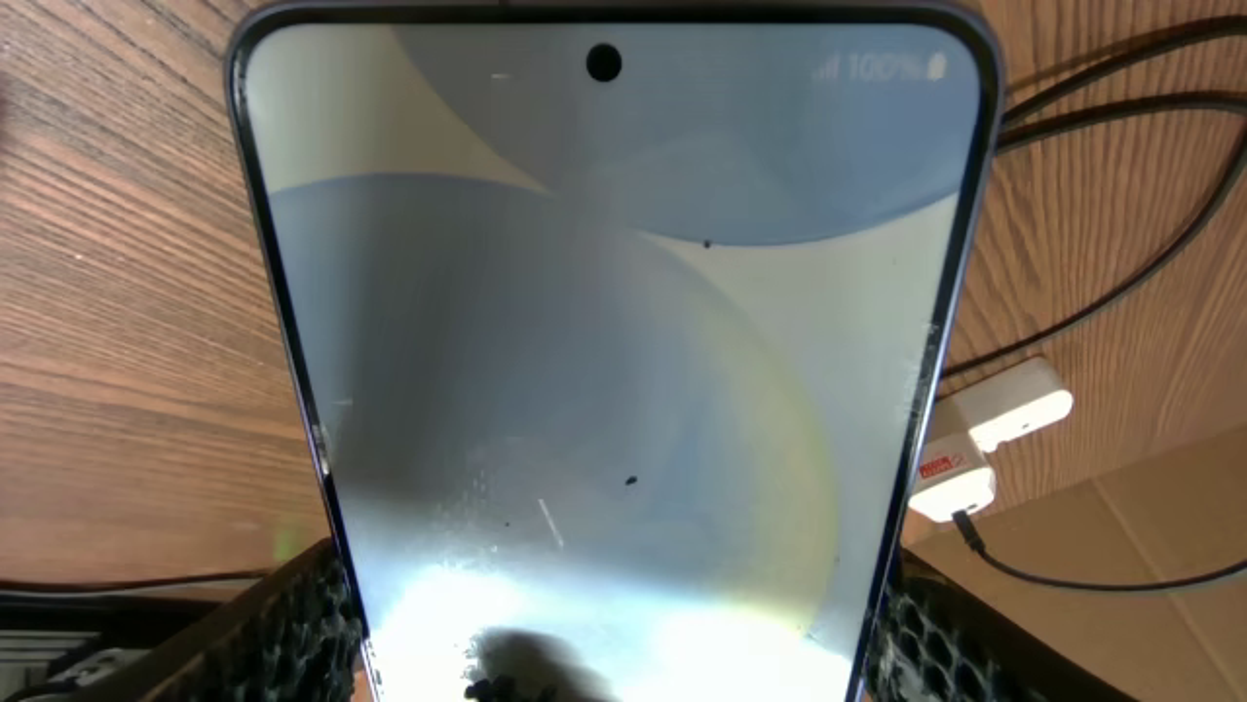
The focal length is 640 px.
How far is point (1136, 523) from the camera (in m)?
0.62
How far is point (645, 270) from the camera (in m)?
0.07
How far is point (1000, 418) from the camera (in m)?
0.36
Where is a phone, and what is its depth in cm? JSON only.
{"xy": [616, 211], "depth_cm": 6.4}
